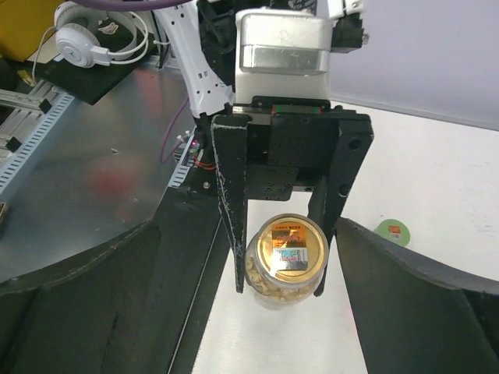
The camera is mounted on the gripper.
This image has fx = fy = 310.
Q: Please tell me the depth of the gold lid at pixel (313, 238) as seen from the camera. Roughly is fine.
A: roughly 16 centimetres
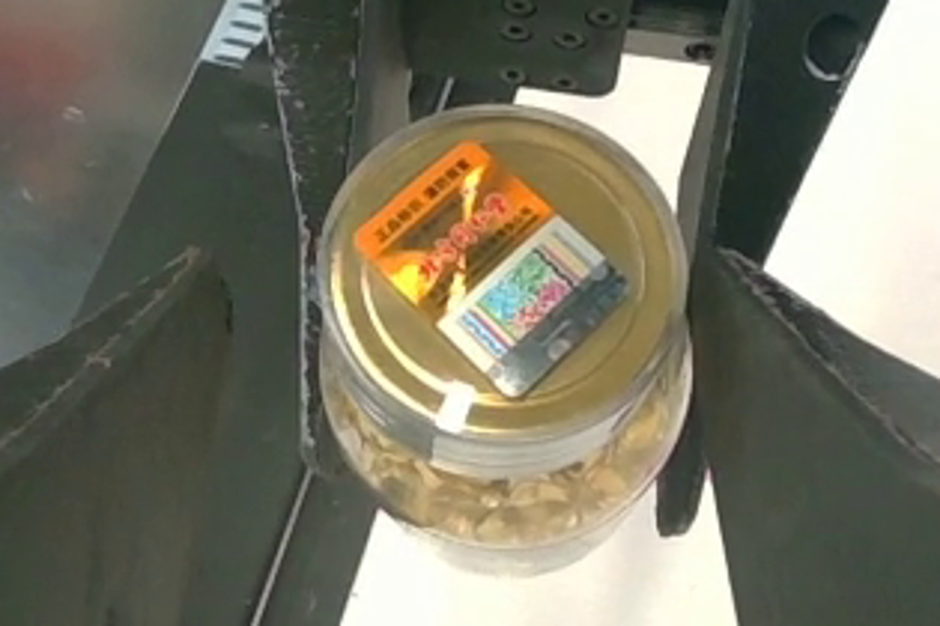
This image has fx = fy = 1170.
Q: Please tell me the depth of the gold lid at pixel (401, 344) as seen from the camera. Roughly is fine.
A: roughly 12 centimetres
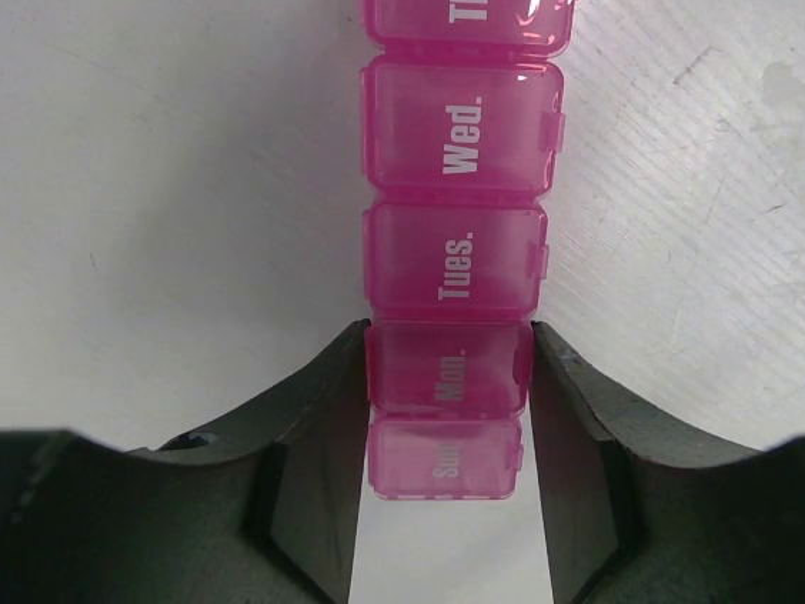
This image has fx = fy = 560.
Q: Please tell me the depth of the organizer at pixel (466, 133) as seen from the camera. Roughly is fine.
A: roughly 11 centimetres
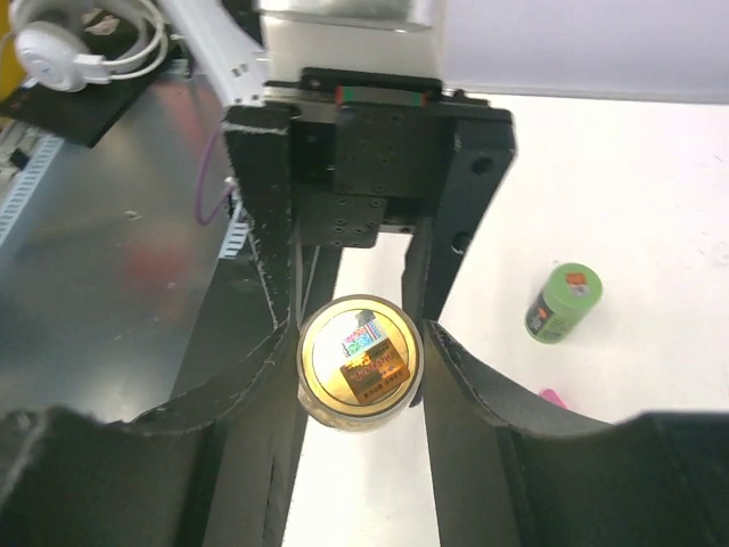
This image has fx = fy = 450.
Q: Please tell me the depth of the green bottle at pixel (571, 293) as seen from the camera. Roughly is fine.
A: roughly 42 centimetres
